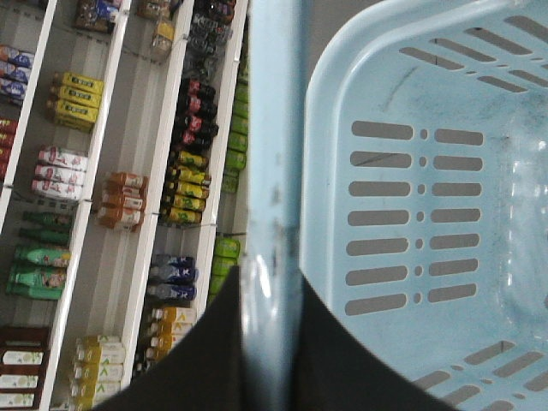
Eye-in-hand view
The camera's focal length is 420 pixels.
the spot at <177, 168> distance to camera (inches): 75.9
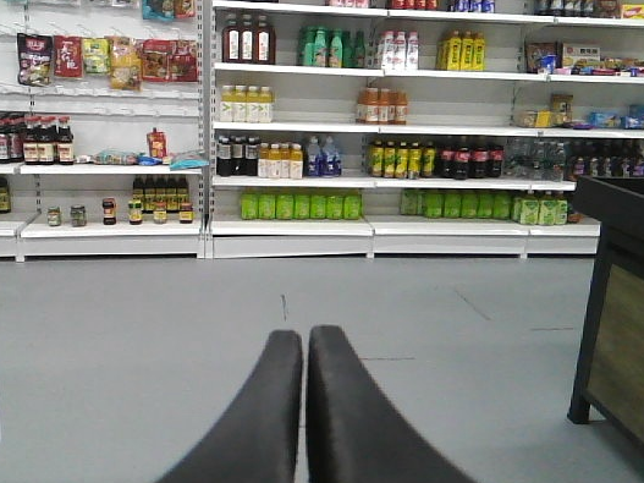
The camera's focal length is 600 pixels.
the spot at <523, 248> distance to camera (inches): 134.2
